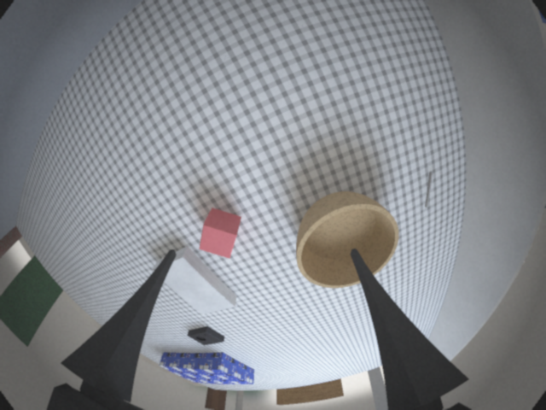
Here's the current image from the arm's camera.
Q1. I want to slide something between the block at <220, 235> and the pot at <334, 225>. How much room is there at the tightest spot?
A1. 2.4 in.

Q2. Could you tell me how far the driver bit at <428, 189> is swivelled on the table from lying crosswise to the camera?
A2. 79°.

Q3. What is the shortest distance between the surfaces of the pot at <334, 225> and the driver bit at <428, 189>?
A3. 2.9 in.

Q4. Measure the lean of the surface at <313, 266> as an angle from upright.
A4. 9°.

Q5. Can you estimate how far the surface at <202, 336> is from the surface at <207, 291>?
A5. 7.5 in.

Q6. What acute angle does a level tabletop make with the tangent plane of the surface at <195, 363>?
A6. 90°.

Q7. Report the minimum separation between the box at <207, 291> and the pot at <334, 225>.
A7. 5.0 in.

